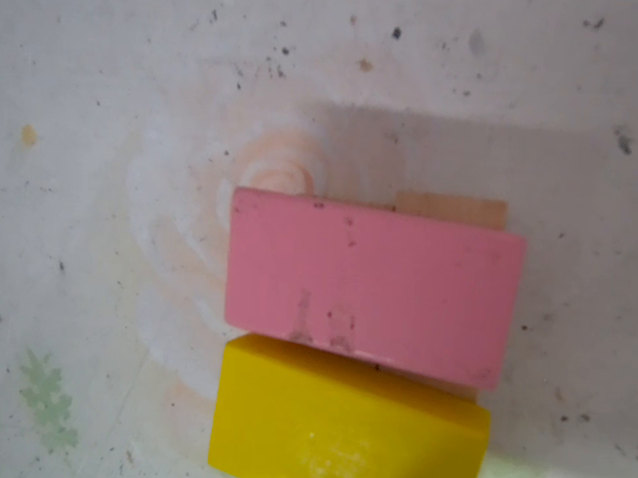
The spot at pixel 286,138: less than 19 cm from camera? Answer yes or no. yes
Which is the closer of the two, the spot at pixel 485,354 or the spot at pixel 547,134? the spot at pixel 485,354
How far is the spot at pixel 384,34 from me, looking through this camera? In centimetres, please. 11.5 cm
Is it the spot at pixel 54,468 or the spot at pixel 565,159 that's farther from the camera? the spot at pixel 54,468
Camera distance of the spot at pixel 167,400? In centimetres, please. 14.6 cm
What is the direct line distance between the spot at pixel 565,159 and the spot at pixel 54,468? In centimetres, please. 19.2 cm
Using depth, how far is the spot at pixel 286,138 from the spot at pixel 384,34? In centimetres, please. 3.5 cm
